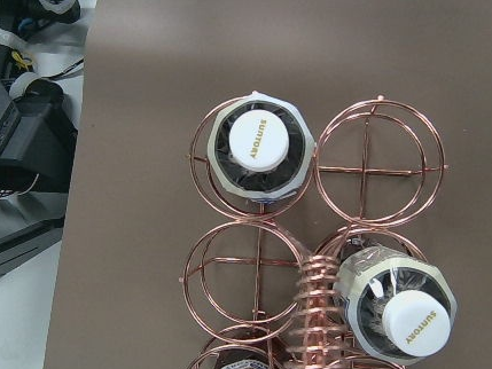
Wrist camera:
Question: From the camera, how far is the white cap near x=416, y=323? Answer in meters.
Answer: 0.277

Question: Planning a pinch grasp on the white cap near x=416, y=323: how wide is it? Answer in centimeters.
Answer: 3.5

